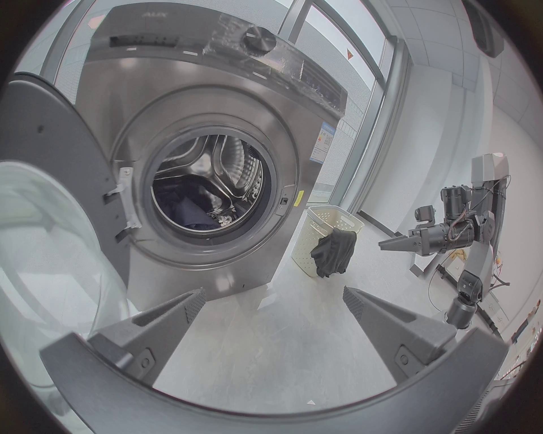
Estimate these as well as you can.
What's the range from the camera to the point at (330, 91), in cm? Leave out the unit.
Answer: 28.4
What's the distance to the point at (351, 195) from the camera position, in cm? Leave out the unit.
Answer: 187.7
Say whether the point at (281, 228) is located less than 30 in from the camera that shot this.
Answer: Yes
